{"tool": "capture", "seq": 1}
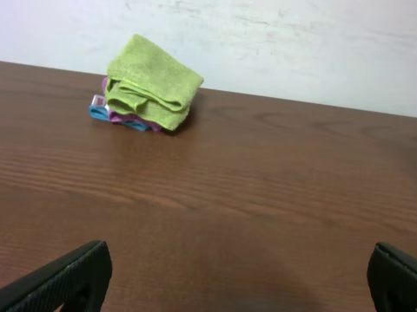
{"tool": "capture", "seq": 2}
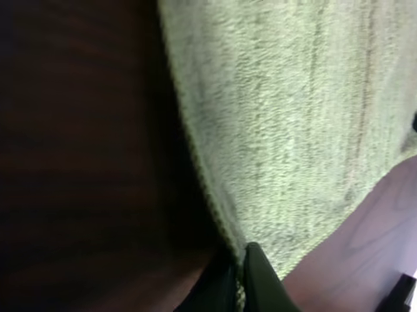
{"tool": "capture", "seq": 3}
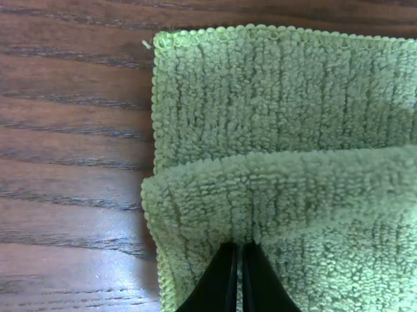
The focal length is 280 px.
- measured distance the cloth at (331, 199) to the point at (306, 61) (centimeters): 4.3
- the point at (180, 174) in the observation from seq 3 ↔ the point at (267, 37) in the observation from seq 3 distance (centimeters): 4.8
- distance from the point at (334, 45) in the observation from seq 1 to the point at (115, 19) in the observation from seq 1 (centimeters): 43.9
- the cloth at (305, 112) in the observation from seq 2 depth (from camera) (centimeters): 12.0
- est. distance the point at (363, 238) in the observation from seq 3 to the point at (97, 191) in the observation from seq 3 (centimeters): 8.7
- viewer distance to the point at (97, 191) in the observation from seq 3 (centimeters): 9.5
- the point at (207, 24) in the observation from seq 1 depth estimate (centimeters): 55.7
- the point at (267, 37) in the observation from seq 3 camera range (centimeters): 8.2
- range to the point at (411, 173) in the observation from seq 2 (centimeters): 33.3
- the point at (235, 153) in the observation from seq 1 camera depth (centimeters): 42.5
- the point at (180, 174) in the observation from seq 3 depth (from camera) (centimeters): 8.5
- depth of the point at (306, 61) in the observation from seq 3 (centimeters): 8.3
